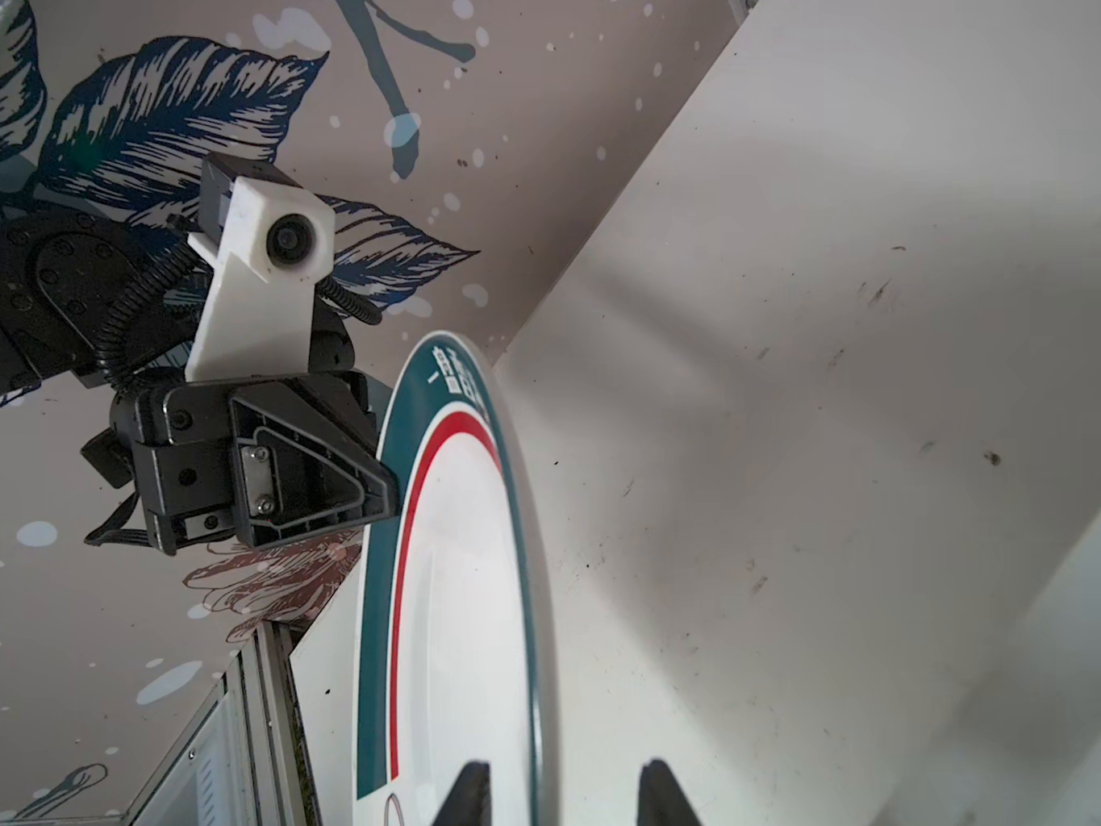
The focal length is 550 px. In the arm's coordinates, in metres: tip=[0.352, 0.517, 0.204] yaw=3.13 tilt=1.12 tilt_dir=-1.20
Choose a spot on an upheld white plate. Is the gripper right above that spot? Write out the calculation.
Upheld white plate: at (455, 633)
Spot straight below the gripper: (831, 795)
Offset right in the image ≈ -0.062 m
Offset up in the image ≈ 0.040 m
Image right, in the arm's axes = (cos(yaw), sin(yaw)) = (cos(3.13), sin(3.13)) = (-1.000, 0.012)
Image up, in the arm's axes = (-sin(yaw), cos(yaw)) = (-0.012, -1.000)
Move = offset right × image right + offset up × image up = -0.062 × (-1.000, 0.012) + 0.040 × (-0.012, -1.000) = (0.062, -0.041) m
Goal = tip + move = (0.352, 0.517) + (0.062, -0.041) = (0.414, 0.476) m
Distance to move = √(0.062² + (-0.041)²) = 0.074 m
Lined up (within 0.02 m)? 0.074 ≥ 0.02, so no
